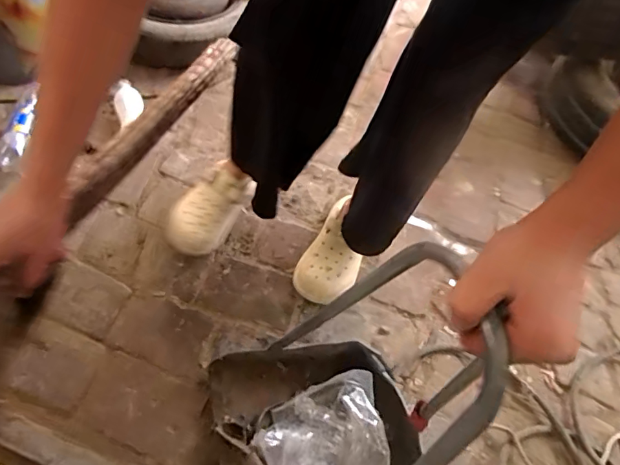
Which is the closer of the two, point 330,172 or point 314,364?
point 314,364

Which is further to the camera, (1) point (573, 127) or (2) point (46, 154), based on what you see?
(1) point (573, 127)

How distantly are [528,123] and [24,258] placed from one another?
128.1 cm

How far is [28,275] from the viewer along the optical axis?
0.417 meters

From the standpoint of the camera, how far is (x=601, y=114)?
123.4 cm

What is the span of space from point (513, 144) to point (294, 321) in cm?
77.4

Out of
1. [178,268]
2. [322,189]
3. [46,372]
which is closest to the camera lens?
[46,372]

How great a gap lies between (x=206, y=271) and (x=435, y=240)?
0.502m

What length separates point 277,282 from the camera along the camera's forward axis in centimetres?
90.3

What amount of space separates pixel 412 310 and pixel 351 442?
1.308 feet

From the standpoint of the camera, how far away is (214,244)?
86.5 centimetres

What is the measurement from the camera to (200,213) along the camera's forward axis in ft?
2.785

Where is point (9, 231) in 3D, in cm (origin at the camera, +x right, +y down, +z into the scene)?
(-27.2, 0.0, 39.1)

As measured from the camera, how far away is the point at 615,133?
1.049 ft

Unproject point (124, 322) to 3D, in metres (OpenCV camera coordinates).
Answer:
(-0.323, 0.153, 0.788)

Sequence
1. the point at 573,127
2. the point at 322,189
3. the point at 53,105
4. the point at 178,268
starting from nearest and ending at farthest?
the point at 53,105 → the point at 178,268 → the point at 322,189 → the point at 573,127

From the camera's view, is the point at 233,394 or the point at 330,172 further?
the point at 330,172

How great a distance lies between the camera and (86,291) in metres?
0.796

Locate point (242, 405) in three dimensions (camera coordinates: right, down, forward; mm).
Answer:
(-111, 267, 757)

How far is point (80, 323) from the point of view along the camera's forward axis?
767mm

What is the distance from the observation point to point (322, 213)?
101.6 cm

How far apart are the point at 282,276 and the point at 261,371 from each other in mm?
189

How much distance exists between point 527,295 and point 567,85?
122.5 centimetres
